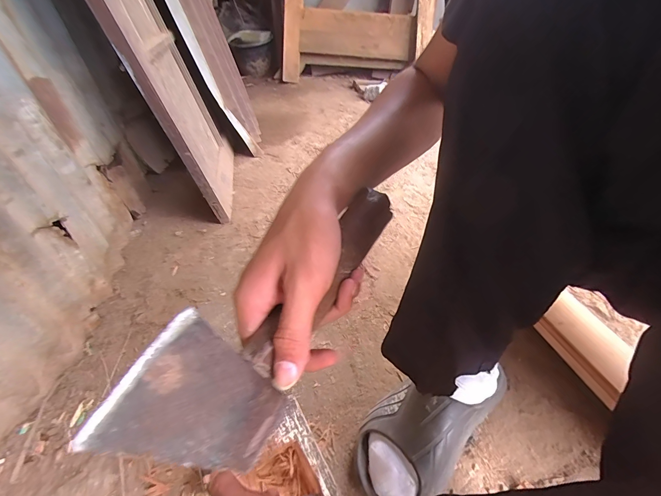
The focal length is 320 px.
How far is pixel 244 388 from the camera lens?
189 mm

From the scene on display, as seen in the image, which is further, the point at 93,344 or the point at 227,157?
the point at 227,157

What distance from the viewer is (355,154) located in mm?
278

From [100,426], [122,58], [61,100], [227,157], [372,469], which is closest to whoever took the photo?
[100,426]

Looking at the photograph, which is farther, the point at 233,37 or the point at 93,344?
the point at 233,37

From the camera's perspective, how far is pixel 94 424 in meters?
0.13

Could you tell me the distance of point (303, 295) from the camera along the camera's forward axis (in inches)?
7.77

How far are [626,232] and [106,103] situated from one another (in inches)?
43.62

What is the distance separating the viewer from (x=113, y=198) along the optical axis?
759 millimetres

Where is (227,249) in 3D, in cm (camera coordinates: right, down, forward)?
(-24.8, 0.3, 77.7)

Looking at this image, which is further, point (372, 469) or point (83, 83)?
point (83, 83)

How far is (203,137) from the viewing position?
2.993 ft

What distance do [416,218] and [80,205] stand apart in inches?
29.51

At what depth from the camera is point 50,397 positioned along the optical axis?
0.53 m

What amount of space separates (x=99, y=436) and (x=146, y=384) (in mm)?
24

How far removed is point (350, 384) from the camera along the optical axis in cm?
51.4

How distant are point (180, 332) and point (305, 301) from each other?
0.07 meters

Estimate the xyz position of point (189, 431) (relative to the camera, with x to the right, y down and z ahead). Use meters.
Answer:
(-0.073, 0.094, 0.165)

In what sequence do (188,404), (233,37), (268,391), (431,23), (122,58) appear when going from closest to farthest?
(188,404) < (268,391) < (122,58) < (431,23) < (233,37)

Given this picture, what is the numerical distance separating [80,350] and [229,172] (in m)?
0.66

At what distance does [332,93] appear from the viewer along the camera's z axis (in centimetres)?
164.3

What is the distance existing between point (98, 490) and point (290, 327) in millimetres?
439

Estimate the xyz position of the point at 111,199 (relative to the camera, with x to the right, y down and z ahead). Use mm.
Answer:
(-515, -113, 755)
